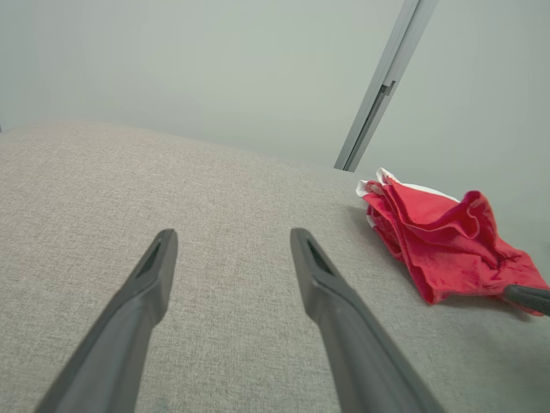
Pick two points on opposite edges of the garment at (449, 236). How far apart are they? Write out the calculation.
Real size ≈ 8.7 cm
Endpoints: (407, 268), (491, 207)
Size in the image = √((491 - 407)² + (268 - 207)²) = 104 px
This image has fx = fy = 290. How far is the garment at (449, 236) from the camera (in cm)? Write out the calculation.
Depth = focal length · real size / size in the image = 290 · 8.7 / 104 = 24.3 cm
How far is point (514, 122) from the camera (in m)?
0.721
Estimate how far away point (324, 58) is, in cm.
67.3
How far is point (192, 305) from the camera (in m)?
0.207
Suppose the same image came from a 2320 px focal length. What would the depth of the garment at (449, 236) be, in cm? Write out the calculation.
Depth = focal length · real size / size in the image = 2320 · 8.7 / 104 = 194.1 cm
